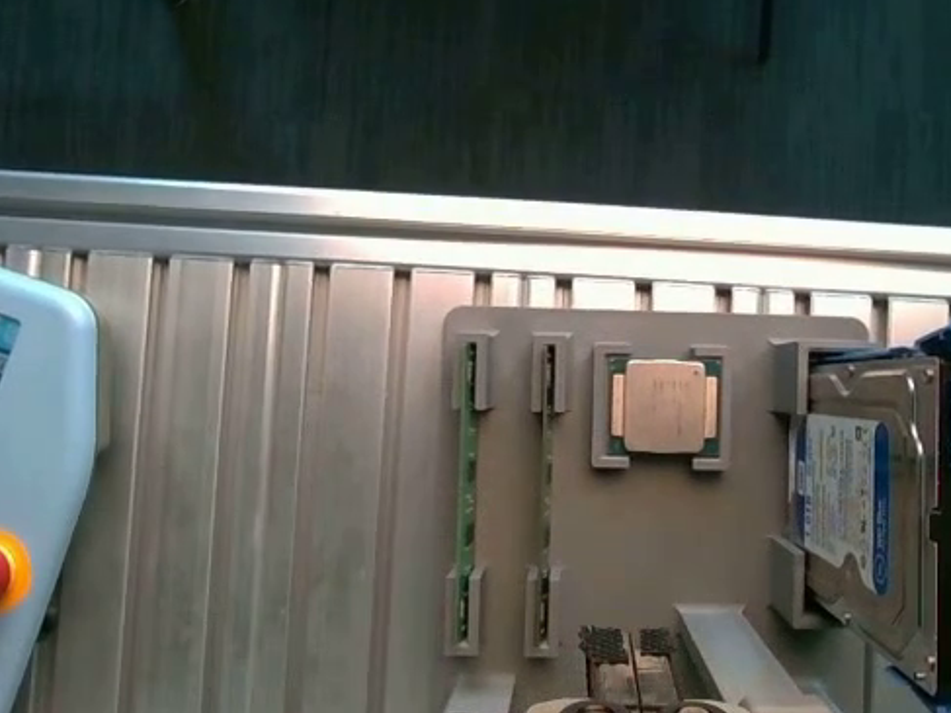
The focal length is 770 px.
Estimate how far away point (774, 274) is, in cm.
38.8
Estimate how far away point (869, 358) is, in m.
0.286
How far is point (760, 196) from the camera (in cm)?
126.1
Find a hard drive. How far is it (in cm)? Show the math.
Position in the image: (899, 524)
Edges: (895, 667), (907, 353)
Apparent size = √((907 − 895)² + (667 − 353)²) = 314 px
Real size ≈ 10.2 cm
Distance = focal length × real size / apparent size = 770 × 10.2 / 314 = 25.0 cm
